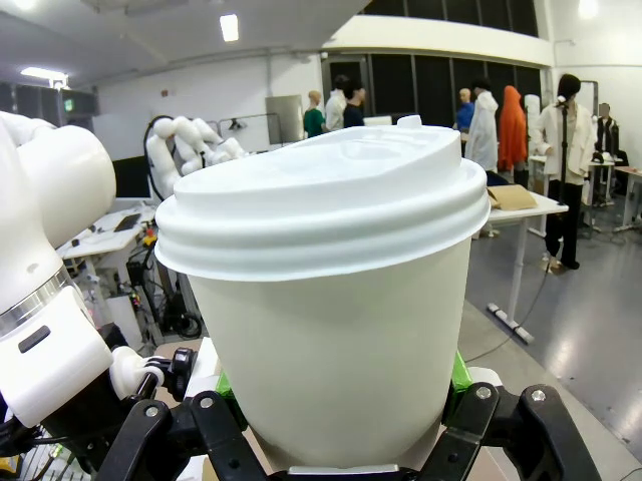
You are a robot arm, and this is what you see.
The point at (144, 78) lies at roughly 523cm from the camera.
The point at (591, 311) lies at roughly 207cm from the camera.
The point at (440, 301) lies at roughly 8cm from the camera.
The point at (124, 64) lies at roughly 437cm from the camera.
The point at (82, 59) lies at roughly 342cm from the camera.
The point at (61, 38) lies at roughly 242cm from the camera.
